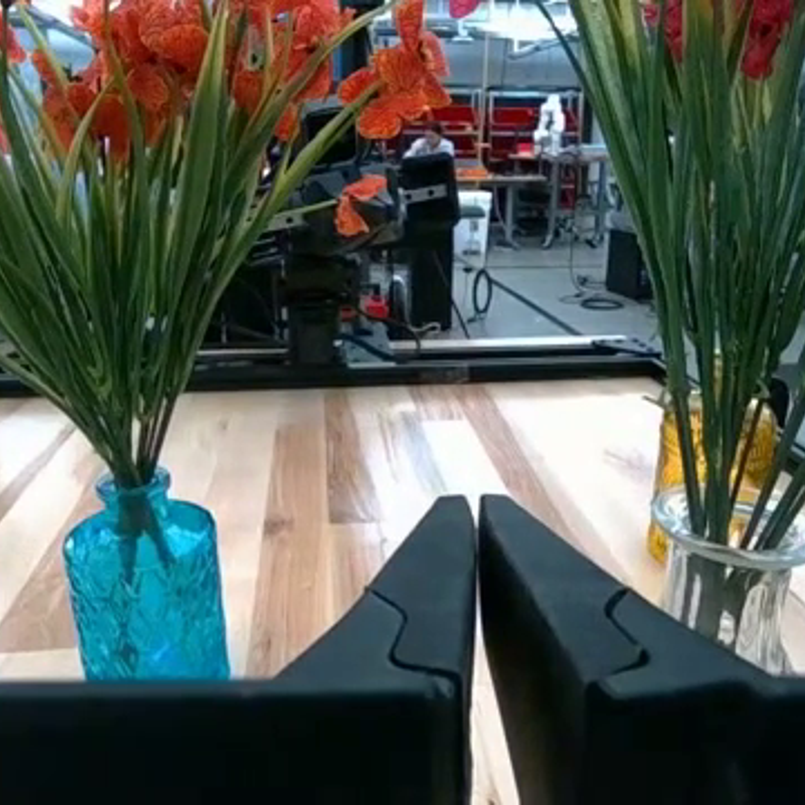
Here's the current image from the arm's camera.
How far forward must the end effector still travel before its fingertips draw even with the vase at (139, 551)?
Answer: 16 centimeters
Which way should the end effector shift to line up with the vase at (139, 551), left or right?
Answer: left
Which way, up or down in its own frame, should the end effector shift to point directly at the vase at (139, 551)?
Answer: down
